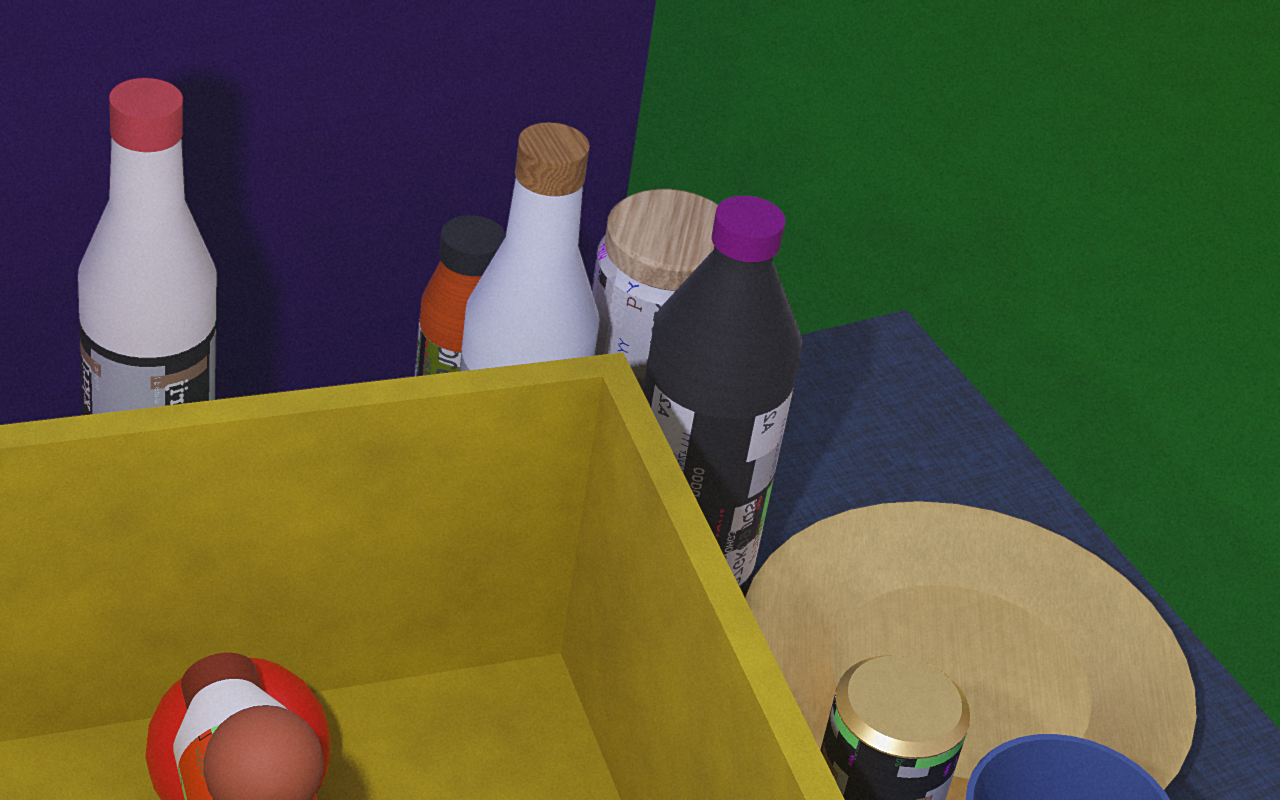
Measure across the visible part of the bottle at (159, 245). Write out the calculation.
Actual span: about 4.9 cm
Edges: (88, 247), (204, 244)
Span in pixels = sqrt((204 - 88)^2 + (247 - 244)^2) = 116 px
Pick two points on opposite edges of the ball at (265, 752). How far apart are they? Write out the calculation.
Actual span: about 4.1 cm
Edges: (205, 752), (321, 752)
Span in pixels = 321 - 205 = 116 px
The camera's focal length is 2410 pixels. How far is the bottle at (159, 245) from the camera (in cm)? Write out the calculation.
Distance from the camera = focal length * actual span / span in pixels = 2410 * 4.9 / 116 = 101.8 cm
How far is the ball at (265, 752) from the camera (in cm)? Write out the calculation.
Distance from the camera = focal length * actual span / span in pixels = 2410 * 4.1 / 116 = 85.2 cm
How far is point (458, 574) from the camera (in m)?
1.050
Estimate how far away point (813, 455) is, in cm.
124.2
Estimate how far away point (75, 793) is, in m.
1.011
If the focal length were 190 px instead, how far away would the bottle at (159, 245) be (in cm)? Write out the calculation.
Distance from the camera = focal length * actual span / span in pixels = 190 * 4.9 / 116 = 8.0 cm
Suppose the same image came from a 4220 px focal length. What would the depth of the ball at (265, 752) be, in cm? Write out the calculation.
Distance from the camera = focal length * actual span / span in pixels = 4220 * 4.1 / 116 = 149.2 cm
